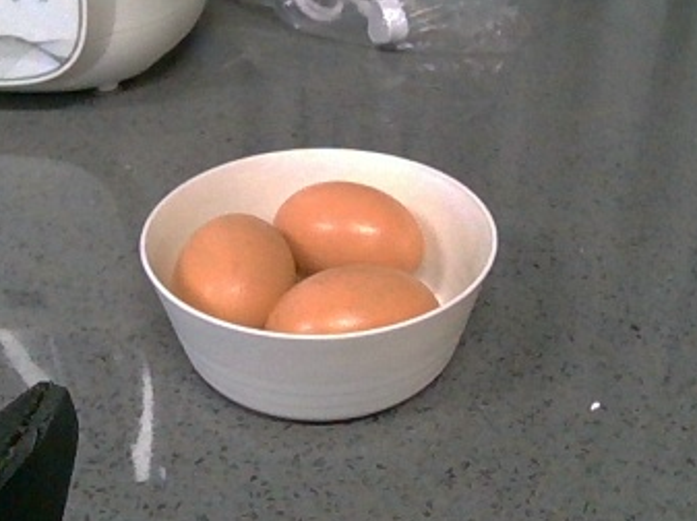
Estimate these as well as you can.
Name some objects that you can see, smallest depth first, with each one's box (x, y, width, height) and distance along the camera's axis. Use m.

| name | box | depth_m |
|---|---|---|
| white bowl | [141, 149, 355, 273] | 0.243 |
| brown egg | [267, 265, 171, 70] | 0.250 |
| brown egg | [172, 213, 124, 116] | 0.273 |
| brown egg | [273, 182, 151, 93] | 0.298 |

